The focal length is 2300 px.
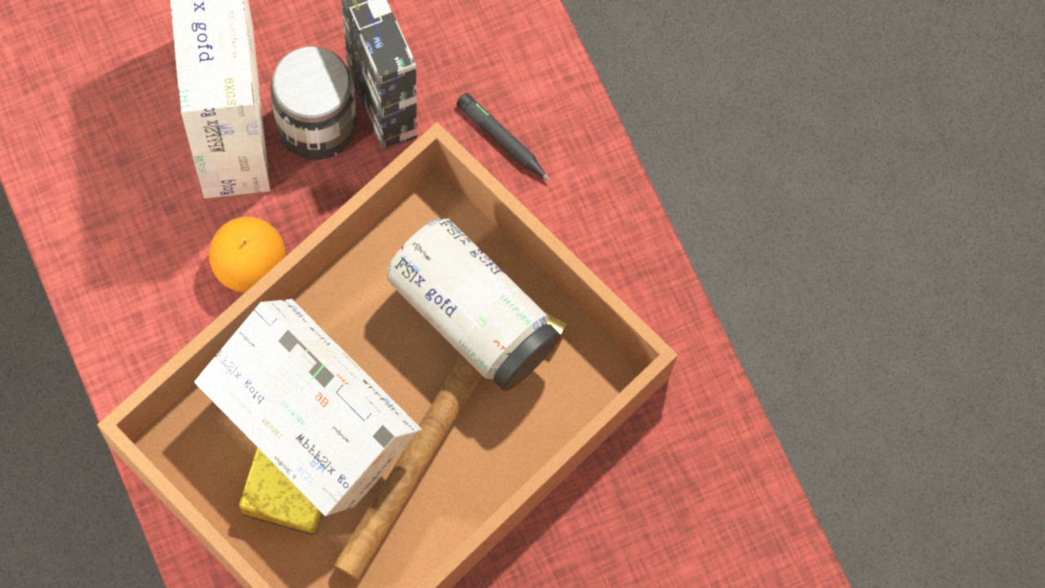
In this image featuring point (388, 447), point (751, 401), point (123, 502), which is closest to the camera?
point (388, 447)

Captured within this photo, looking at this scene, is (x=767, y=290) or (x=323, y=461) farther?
(x=767, y=290)

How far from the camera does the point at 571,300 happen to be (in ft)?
6.817

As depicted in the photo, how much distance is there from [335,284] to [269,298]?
0.076 meters

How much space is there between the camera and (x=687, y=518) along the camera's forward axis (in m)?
2.024

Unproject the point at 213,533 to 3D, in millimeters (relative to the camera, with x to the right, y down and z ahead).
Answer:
(-259, 201, 1927)

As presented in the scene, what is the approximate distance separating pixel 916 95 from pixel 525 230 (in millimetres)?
932

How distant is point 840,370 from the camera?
8.869 ft

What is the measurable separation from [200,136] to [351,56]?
0.188 metres

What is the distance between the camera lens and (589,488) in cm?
202.8

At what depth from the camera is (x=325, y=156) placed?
2101 mm

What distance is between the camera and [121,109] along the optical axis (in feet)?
6.959

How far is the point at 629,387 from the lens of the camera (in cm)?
198.0

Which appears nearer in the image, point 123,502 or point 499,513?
point 499,513

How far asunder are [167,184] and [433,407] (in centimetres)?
32.7

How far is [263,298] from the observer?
2006mm

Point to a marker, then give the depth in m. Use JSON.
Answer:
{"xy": [500, 135], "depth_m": 2.111}

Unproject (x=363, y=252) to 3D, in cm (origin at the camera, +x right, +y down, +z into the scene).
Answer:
(-14.4, -3.7, 208.4)
